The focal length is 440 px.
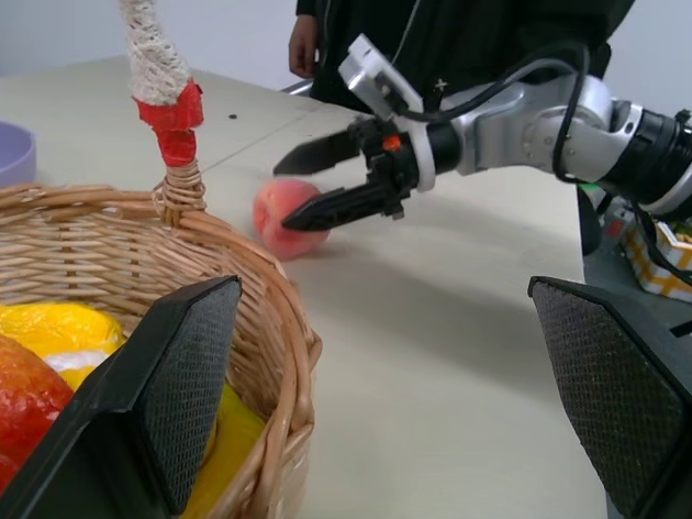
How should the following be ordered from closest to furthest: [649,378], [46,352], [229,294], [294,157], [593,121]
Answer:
[649,378] < [229,294] < [46,352] < [593,121] < [294,157]

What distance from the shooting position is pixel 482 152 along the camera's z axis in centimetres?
32.2

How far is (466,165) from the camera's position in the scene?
33.1 centimetres

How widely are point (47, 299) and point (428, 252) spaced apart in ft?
0.922

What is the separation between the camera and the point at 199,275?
8.59 inches

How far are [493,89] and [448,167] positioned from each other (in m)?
0.064

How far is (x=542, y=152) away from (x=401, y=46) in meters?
0.540

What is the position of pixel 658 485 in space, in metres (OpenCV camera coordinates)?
(0.045, 0.033, 0.062)

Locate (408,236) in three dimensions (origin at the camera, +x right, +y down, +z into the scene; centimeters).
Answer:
(5.7, -2.1, 40.1)

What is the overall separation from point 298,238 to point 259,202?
0.136ft

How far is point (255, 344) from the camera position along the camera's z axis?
0.656 feet

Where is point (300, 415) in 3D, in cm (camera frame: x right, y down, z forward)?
(-1.4, 4.8, 13.2)

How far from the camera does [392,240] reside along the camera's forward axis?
0.394 metres

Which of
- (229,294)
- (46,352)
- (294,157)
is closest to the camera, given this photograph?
(229,294)

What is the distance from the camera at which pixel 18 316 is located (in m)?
0.186

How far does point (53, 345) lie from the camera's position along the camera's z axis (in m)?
0.185

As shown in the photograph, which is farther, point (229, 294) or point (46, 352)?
point (46, 352)

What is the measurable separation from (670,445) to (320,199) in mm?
275

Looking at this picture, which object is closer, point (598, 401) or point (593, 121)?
point (598, 401)

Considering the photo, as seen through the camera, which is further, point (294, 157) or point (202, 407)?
point (294, 157)

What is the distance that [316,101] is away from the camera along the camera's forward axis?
788 mm

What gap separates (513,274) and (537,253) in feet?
0.180

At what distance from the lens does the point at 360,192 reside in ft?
1.017
